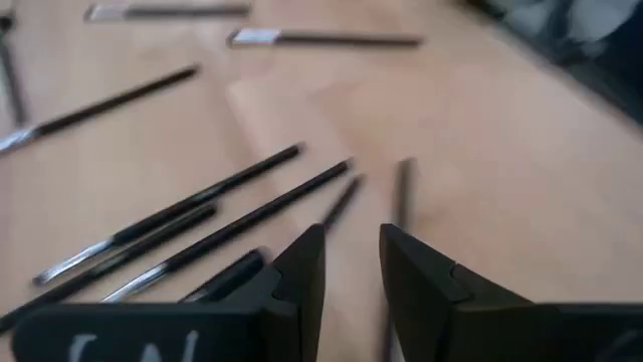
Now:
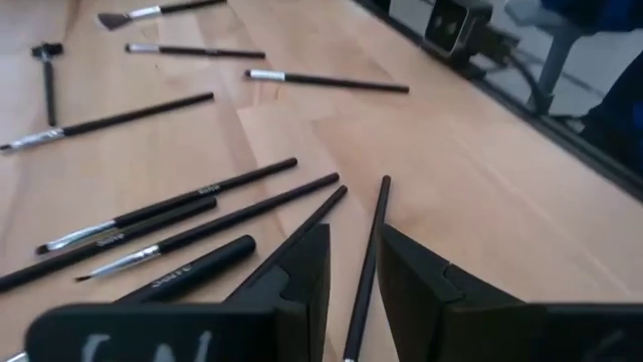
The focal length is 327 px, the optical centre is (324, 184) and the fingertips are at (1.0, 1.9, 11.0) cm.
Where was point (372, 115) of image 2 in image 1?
[381, 79]
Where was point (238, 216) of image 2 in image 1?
[245, 223]
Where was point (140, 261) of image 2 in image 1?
[144, 286]
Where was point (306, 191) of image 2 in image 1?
[315, 186]
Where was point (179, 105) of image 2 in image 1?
[159, 85]
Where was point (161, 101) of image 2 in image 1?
[139, 81]
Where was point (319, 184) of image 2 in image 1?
[328, 176]
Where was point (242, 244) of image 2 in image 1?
[255, 259]
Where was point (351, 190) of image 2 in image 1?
[368, 179]
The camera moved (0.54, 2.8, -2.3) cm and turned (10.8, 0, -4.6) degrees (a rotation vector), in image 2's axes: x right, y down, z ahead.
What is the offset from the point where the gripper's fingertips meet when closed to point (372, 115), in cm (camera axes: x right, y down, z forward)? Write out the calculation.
In image 1: (381, 79)
Lens distortion: small
Corrected for the turn = (381, 79) rotated by (-10.8, 0, 4.6) degrees = (384, 148)
Shift in y = 148 - 115 = 33 px
Pixels from centre = 148 - 184 = -36 px
Depth = (focal length * move down - pixels from centre * move ahead) / shift = (327 * 2.8 - (-36) * (-2.3)) / 33 = (915.6 - 82.8) / 33 = 832.8 / 33 = 25.2 cm
Right of the camera = (x - centre x) * depth / focal length = (372 - 324) * 25.2 / 327 = 3.7 cm
Down from the camera = (y - centre y) * depth / focal length = (115 - 184) * 25.2 / 327 = -5.3 cm
From the fingertips = (right, down, depth) - fingertips = (3.7, -5.3, 25.2) - (1.0, 1.9, 11.0) = (2.7, -7.2, 14.2) cm
Between the fingers? no
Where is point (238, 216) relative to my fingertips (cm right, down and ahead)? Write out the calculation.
In image 1: (245, 223)
Lens distortion: small
Corrected for the turn = (245, 223) rotated by (-10.8, 0, 4.6) degrees = (236, 281)
Shift in y = 281 - 216 = 65 px
Pixels from centre = 281 - 184 = 97 px
Depth = (focal length * move down - pixels from centre * move ahead) / shift = (327 * 2.8 - 97 * (-2.3)) / 65 = (915.6 - (-223.1)) / 65 = 1138.7 / 65 = 17.5 cm
Right of the camera = (x - centre x) * depth / focal length = (238 - 324) * 17.5 / 327 = -4.6 cm
Down from the camera = (y - centre y) * depth / focal length = (216 - 184) * 17.5 / 327 = 1.7 cm
From the fingertips = (right, down, depth) - fingertips = (-4.6, 1.7, 17.5) - (1.0, 1.9, 11.0) = (-5.6, -0.2, 6.5) cm
Between the fingers? no
